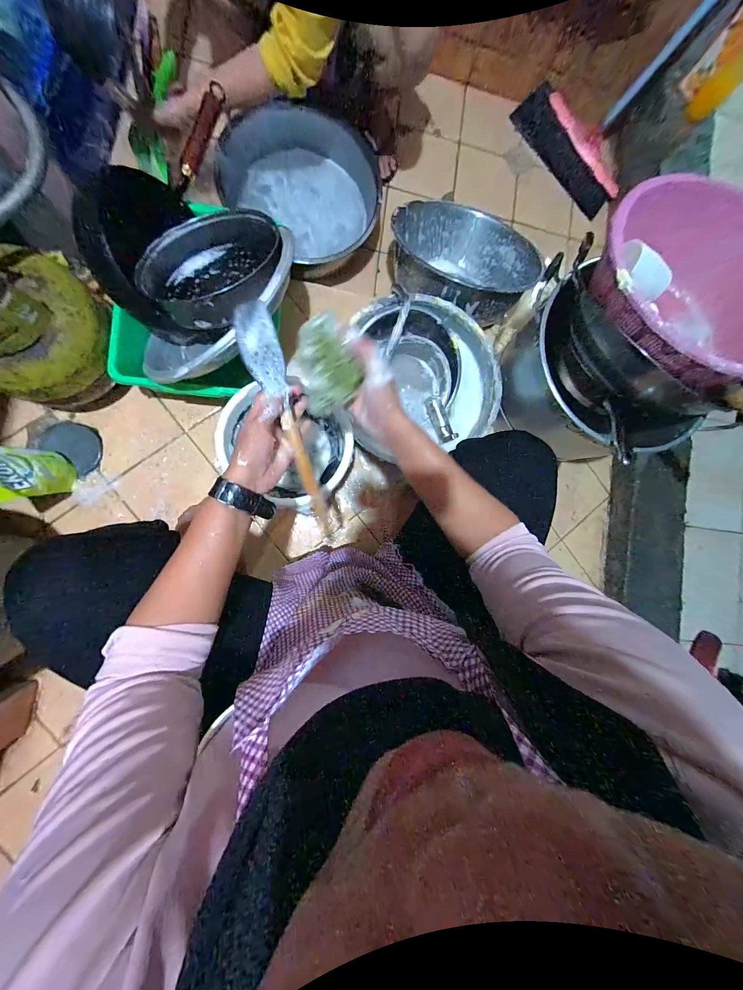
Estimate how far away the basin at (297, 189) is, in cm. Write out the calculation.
Endpoints: (233, 119), (366, 242)
Actual size ≈ 45.7 cm
Apparent size = √((366 − 233)² + (242 − 119)²) = 181 px
Focal length ≈ 310 px
Depth = focal length × actual size / apparent size = 310 × 45.7 / 181 = 78.3 cm
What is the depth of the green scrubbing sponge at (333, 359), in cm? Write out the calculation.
Endpoints: (313, 317), (344, 409)
Actual size ≈ 10.9 cm
Apparent size = √((344 − 313)² + (409 − 317)²) = 97 px
Depth = focal length × actual size / apparent size = 310 × 10.9 / 97 = 34.8 cm
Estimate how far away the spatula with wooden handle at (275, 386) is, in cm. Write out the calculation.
Endpoints: (254, 300), (325, 534)
Actual size ≈ 31.2 cm
Apparent size = √((325 − 254)² + (534 − 300)²) = 245 px
Depth = focal length × actual size / apparent size = 310 × 31.2 / 245 = 39.5 cm
